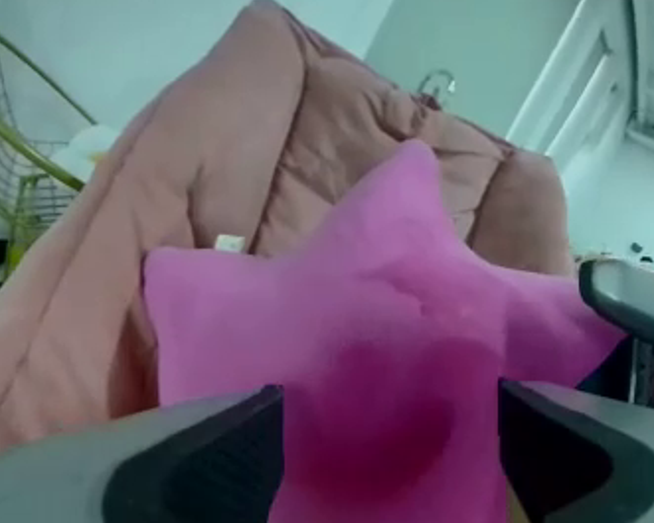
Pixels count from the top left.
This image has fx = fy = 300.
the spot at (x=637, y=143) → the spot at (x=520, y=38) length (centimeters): 368
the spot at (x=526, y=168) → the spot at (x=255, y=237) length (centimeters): 48
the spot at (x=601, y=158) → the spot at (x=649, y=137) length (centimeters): 95
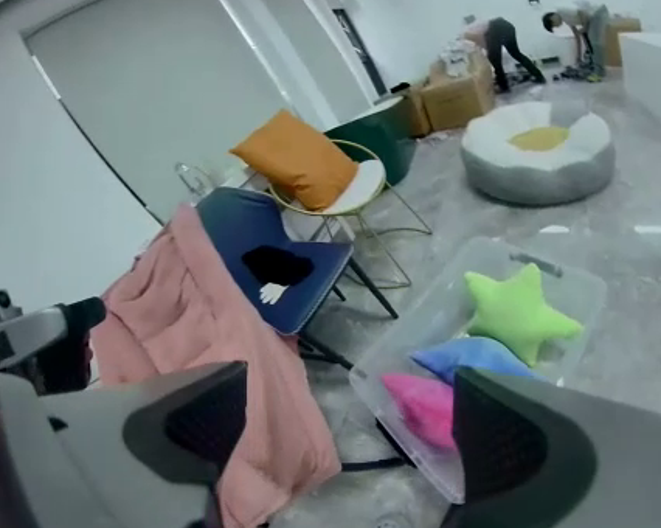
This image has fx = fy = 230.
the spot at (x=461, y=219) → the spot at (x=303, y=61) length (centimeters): 197
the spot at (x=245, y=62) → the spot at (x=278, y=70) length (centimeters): 29
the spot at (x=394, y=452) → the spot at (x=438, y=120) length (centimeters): 263
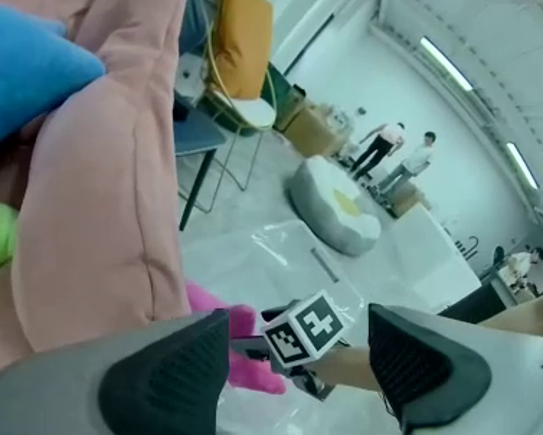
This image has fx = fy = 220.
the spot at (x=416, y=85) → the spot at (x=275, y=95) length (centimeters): 382
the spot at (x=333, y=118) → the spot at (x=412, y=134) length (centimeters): 231
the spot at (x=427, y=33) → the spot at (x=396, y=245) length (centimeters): 343
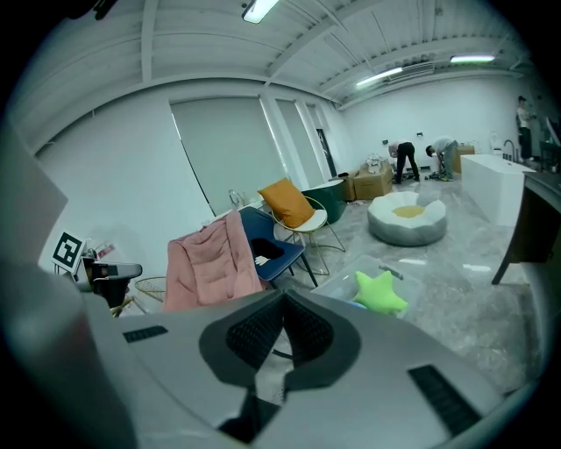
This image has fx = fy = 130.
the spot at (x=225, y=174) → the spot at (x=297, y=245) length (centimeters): 134
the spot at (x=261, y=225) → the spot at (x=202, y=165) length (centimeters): 113
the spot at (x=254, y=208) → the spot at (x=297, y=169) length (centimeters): 148
